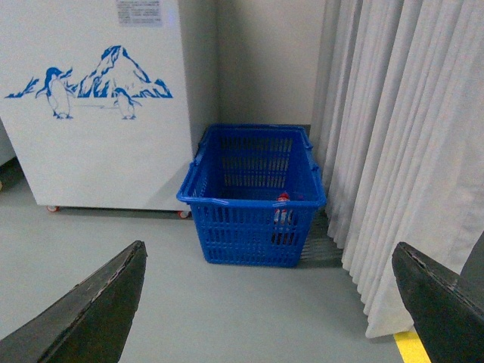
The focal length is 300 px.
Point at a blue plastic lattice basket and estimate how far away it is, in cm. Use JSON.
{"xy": [242, 235], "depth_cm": 74.9}
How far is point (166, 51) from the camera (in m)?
0.670
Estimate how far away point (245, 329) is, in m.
0.666
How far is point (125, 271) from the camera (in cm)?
8.4
